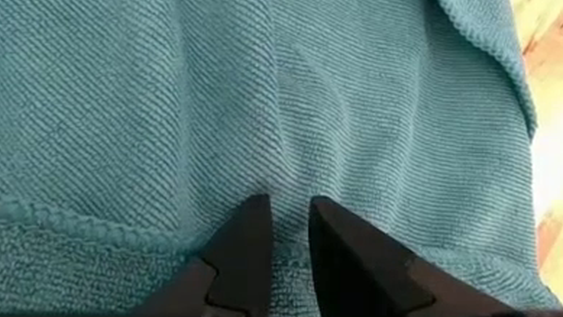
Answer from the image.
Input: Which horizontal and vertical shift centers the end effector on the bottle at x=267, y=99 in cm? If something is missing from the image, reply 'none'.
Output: none
